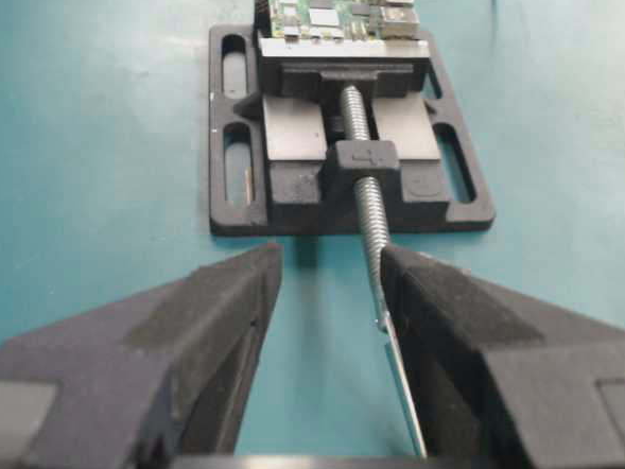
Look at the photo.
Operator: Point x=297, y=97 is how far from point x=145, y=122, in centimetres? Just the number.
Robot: 10.1
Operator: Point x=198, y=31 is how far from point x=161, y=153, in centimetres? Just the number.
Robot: 13.5
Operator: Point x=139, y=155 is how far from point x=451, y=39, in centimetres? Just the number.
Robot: 26.8
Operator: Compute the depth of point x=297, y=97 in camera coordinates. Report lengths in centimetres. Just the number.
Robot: 41.6
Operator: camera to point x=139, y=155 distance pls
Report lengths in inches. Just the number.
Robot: 16.4
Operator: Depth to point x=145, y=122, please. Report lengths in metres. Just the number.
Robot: 0.435
